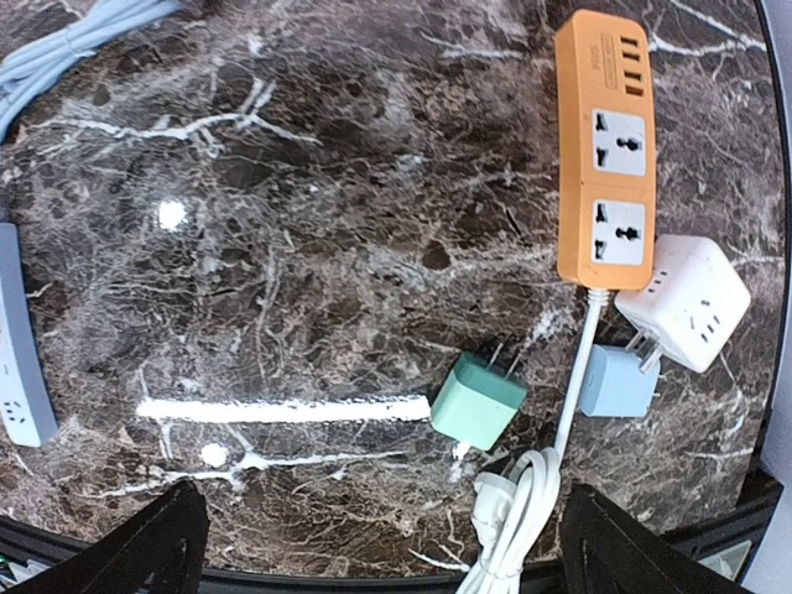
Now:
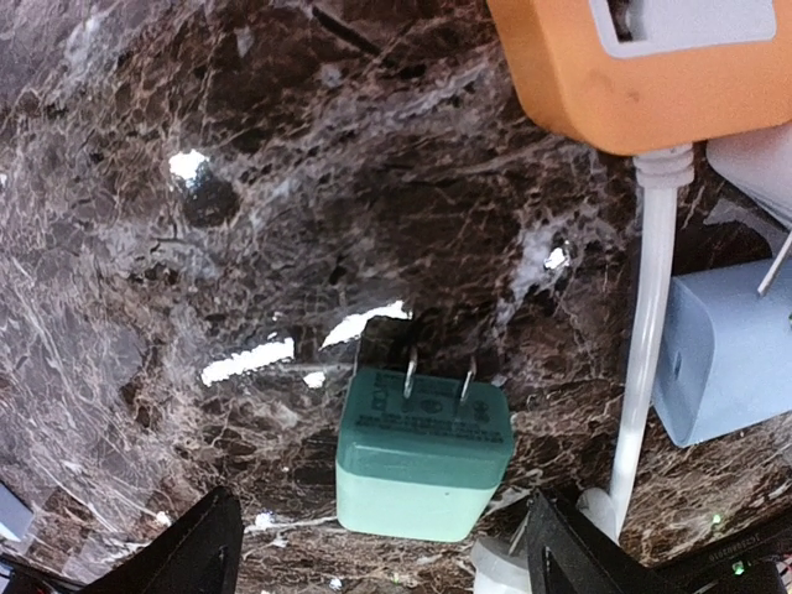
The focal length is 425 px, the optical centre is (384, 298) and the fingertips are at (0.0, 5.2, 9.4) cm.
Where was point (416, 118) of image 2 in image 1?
[523, 261]
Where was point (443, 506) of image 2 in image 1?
[492, 415]
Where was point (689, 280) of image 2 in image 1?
[600, 346]
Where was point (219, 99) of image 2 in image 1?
[460, 224]
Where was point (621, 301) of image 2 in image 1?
[571, 351]
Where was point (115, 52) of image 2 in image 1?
[424, 179]
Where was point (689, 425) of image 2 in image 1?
[592, 408]
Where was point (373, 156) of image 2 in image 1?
[505, 268]
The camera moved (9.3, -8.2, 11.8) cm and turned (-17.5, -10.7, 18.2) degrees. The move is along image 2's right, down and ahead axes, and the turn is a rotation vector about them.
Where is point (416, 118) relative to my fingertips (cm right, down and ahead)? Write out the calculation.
In image 1: (523, 261)
Lens distortion: too large to triangulate
Depth by eye ≈ 8.0 cm
Right of the camera ≈ 0.6 cm
Down from the camera ≈ -3.6 cm
From the fingertips = (right, down, depth) - fingertips = (0.6, -3.6, 8.0) - (0.0, 5.2, 9.4) = (0.6, -8.8, -1.4) cm
If I closed now, would that point be between the fingertips? no
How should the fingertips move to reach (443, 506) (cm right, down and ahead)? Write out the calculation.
In image 1: (492, 415)
Lens distortion: large, but it mostly cancels out here
Without the rotation = (492, 415) rotated by (17.5, 10.7, -18.2) degrees = (590, 234)
Disparity in y = 234 - 506 = -272 px
Pixels from centre = 234 - 298 = -64 px
Depth = (focal length × move down - pixels from centre × move ahead) / disparity = (425 × (-8.2) - (-64) × 11.8) / (-272) = (-3485 - (-755.2)) / (-272) = -2729.8 / (-272) = 10.0 cm
Right of the camera ≈ 1.5 cm
Down from the camera ≈ 5.4 cm
From the fingertips = (right, down, depth) - fingertips = (1.5, 5.4, 10.0) - (0.0, 5.2, 9.4) = (1.5, 0.2, 0.6) cm
If I closed now, would that point be between the fingertips? maybe
